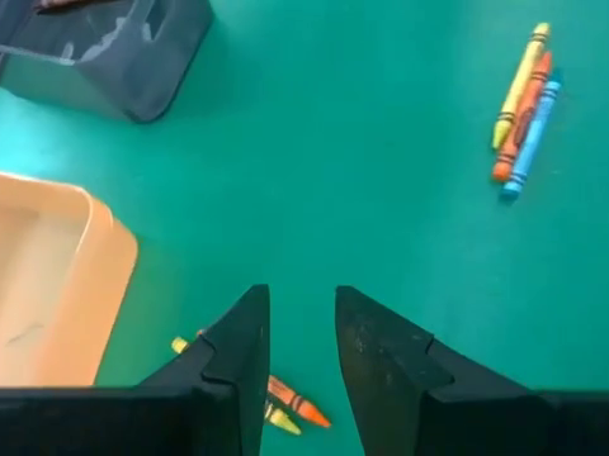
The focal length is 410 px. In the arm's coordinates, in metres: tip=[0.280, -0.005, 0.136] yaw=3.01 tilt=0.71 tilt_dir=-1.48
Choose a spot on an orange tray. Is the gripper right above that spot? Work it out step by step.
Orange tray: at (10, 255)
Going straight down, the gripper lands at: (331, 344)
Gap right in the image ≈ -0.237 m
Gap up in the image ≈ 0.069 m
Image right, in the arm's axes = (cos(yaw), sin(yaw)) = (cos(3.01), sin(3.01)) = (-0.991, 0.131)
Image up, in the arm's axes = (-sin(yaw), cos(yaw)) = (-0.131, -0.991)
Move = gap right · image right + gap up · image up = -0.237 · (-0.991, 0.131) + 0.069 · (-0.131, -0.991) = (0.226, -0.099) m
Target = tip + move = (0.280, -0.005) + (0.226, -0.099) = (0.506, -0.104) m
Distance to move = √(0.226² + (-0.099)²) = 0.247 m
Lined up (within 0.02 m)? 0.247 ≥ 0.02, so no
